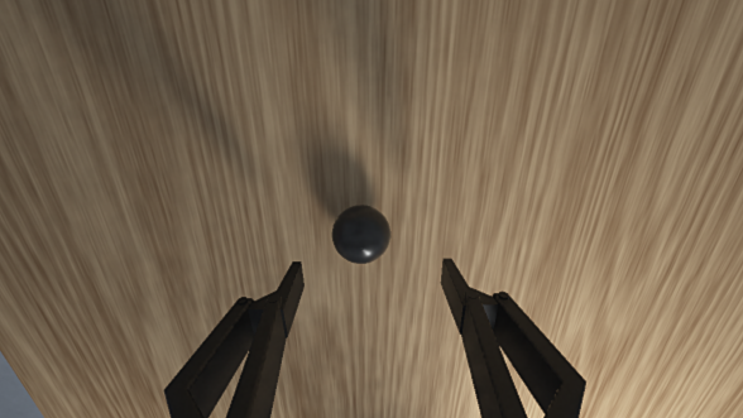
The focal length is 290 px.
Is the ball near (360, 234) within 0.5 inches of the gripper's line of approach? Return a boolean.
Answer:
false
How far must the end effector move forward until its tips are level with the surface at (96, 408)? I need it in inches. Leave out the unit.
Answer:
1.2
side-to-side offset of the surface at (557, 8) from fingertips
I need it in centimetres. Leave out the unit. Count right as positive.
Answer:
10.9
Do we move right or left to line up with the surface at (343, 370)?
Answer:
left
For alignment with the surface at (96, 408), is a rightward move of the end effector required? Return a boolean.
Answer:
false
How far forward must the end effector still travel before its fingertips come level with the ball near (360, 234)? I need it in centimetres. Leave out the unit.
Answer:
0.8
